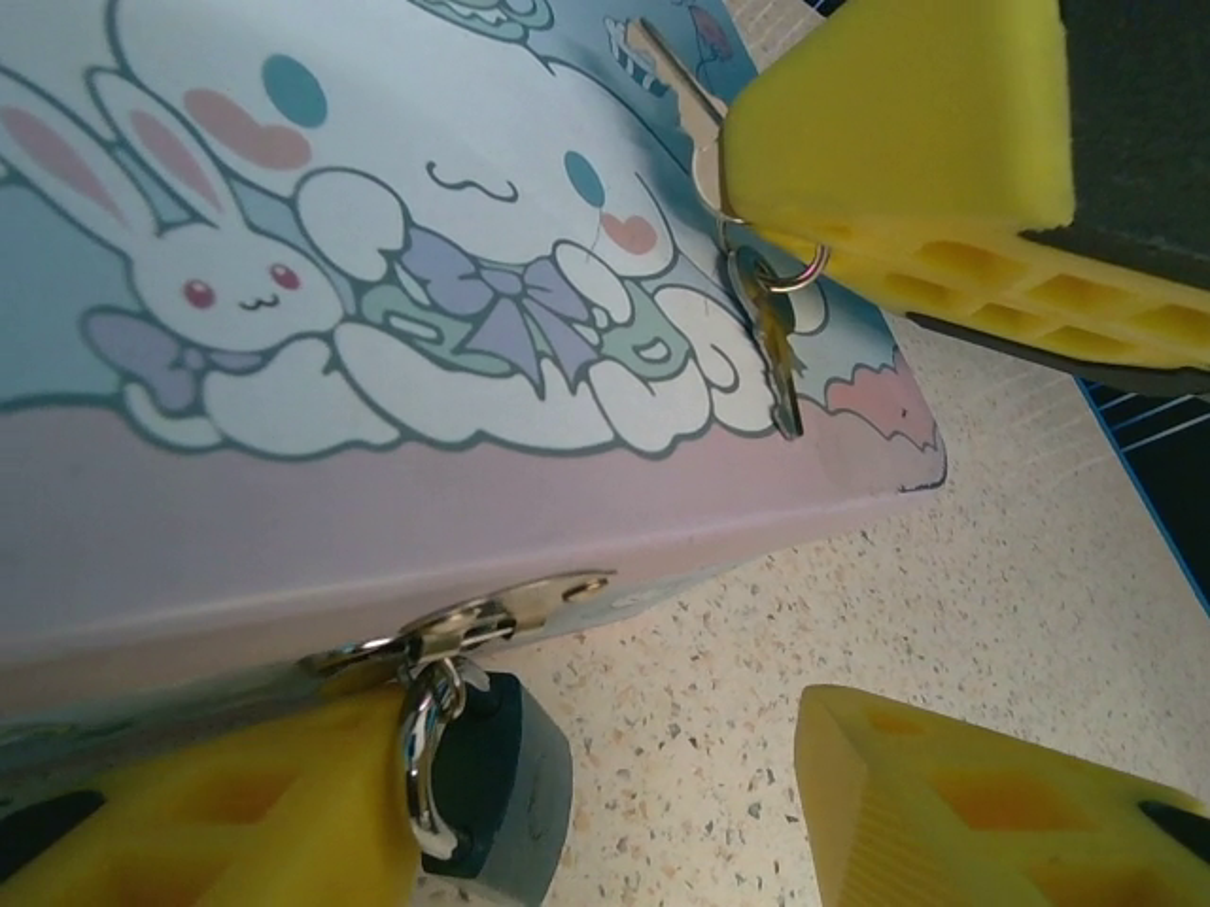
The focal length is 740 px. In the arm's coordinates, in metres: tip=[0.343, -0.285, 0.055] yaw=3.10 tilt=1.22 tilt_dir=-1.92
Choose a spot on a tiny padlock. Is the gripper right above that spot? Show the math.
Tiny padlock: pixel (496, 785)
Spot straight below the gripper: (572, 737)
Error right in the image ≈ -0.014 m
Error up in the image ≈ -0.009 m
Image right, in the arm's axes = (cos(yaw), sin(yaw)) = (cos(3.10), sin(3.10)) = (-0.999, 0.042)
Image up, in the arm's axes = (-sin(yaw), cos(yaw)) = (-0.042, -0.999)
Move = error right * image right + error up * image up = -0.014 * (-0.999, 0.042) + (-0.009) * (-0.042, -0.999) = (0.014, 0.008) m
Goal = tip + move = (0.343, -0.285) + (0.014, 0.008) = (0.357, -0.277) m
Distance to move = sqrt(0.014^2 + 0.008^2) = 0.016 m
Lined up (within 0.02 m)? 0.016 < 0.02, so yes
